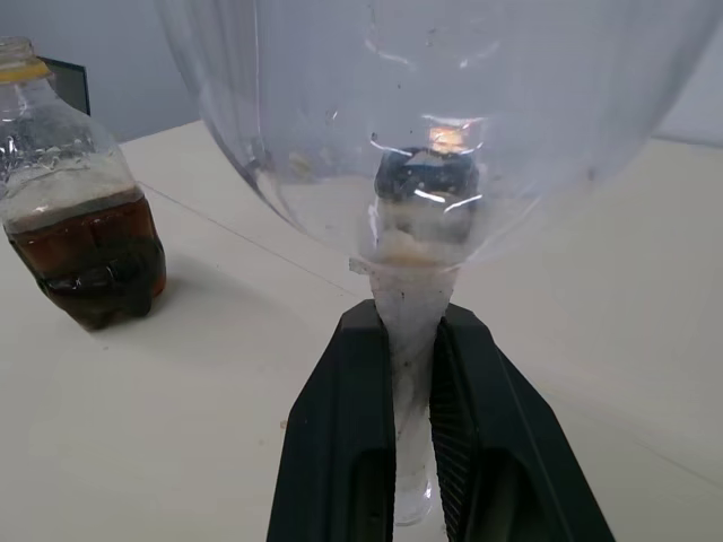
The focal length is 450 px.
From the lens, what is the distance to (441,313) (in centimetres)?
7.4

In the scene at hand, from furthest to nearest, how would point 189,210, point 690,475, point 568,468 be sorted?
point 189,210 → point 690,475 → point 568,468

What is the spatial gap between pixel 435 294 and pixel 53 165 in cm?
22.6

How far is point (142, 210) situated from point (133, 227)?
1.1cm

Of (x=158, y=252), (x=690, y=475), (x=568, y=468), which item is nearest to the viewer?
(x=568, y=468)

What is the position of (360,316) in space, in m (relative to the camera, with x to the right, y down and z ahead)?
(0.001, 0.008, 0.078)

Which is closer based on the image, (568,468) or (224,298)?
(568,468)

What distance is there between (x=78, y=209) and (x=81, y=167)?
0.021 metres

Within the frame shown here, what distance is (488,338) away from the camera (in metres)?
0.075

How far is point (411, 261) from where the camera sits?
0.066 metres

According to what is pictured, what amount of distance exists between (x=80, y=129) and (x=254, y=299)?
0.132 metres

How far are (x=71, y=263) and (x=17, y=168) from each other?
2.06 inches

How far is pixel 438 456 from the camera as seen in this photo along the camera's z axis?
73 mm

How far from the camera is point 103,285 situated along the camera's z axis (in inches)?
9.65

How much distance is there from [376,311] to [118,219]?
21.2cm

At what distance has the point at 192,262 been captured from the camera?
32.1 centimetres

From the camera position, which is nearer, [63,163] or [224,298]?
[63,163]

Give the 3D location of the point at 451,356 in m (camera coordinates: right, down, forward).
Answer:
(0.015, 0.014, 0.072)

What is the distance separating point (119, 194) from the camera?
0.771 ft

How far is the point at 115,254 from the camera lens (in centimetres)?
24.4

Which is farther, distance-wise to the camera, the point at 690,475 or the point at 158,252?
the point at 158,252

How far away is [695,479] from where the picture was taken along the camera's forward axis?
0.170m

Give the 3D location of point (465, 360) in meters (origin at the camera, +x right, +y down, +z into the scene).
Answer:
(0.017, 0.014, 0.070)
